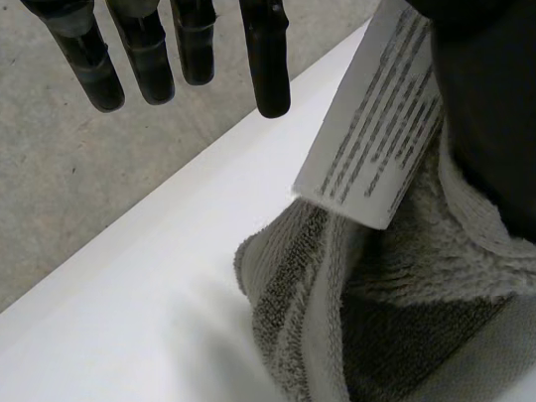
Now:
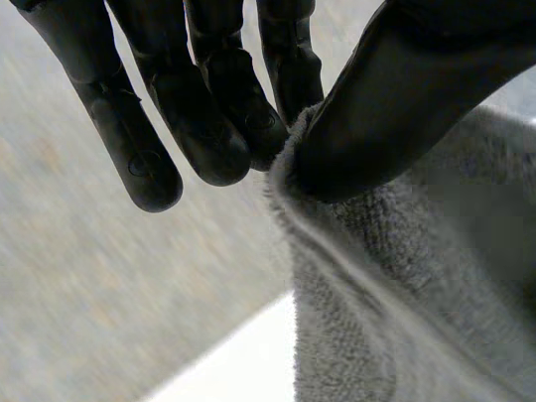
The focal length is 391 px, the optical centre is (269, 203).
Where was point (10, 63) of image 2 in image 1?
out of view
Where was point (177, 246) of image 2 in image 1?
[63, 106]
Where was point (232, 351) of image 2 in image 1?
[141, 214]
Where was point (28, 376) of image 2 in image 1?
out of view
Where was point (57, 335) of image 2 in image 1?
out of view
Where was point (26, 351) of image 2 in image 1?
out of view
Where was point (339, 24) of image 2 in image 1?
out of view
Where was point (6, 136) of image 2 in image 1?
out of view
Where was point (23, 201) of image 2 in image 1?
out of view
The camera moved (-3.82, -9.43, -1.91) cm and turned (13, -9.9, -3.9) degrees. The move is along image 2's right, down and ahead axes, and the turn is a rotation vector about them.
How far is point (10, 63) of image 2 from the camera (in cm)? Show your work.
Match in image 1: out of view, so can't triangulate
Depth ~ 57.4 cm
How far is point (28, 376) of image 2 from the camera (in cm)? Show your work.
Match in image 1: out of view, so can't triangulate
Depth ~ 56.4 cm
